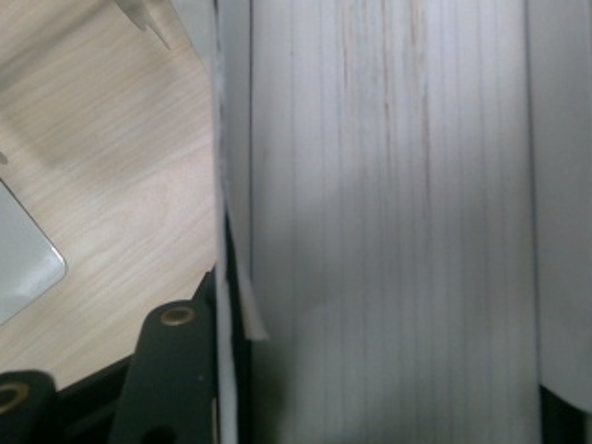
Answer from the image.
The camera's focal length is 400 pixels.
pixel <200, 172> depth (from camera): 27.1 centimetres
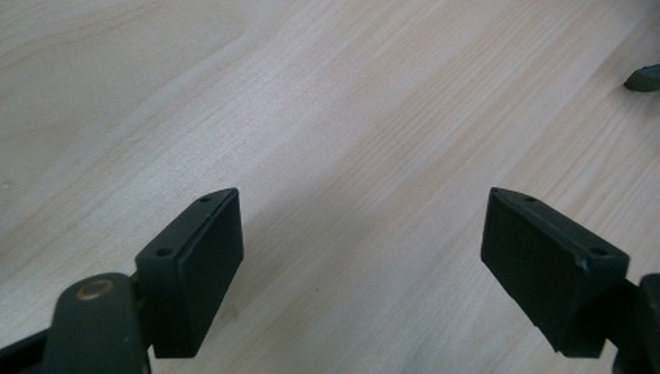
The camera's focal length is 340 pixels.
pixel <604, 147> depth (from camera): 17.8 centimetres
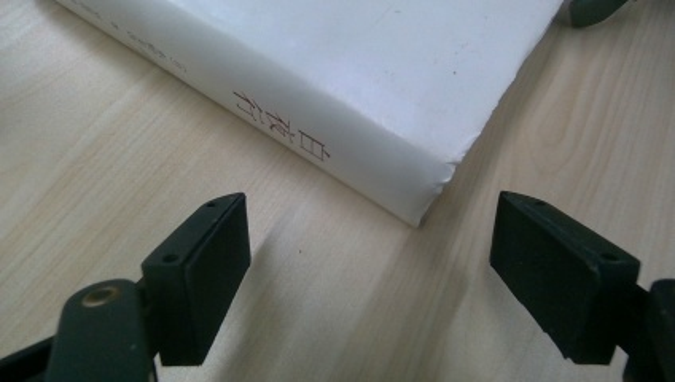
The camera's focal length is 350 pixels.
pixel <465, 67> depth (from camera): 9.7 centimetres
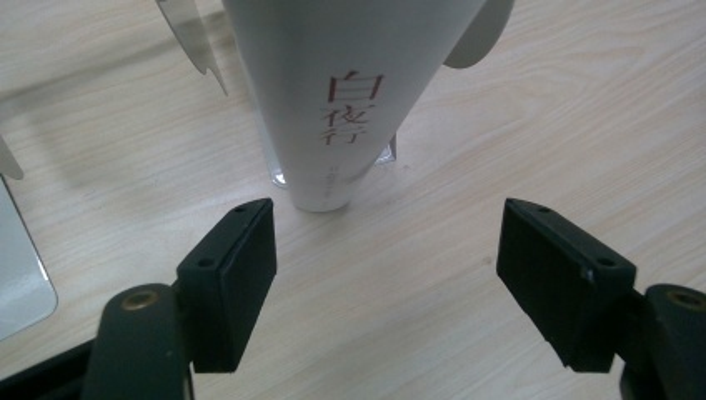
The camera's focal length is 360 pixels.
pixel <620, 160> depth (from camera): 27.4 centimetres
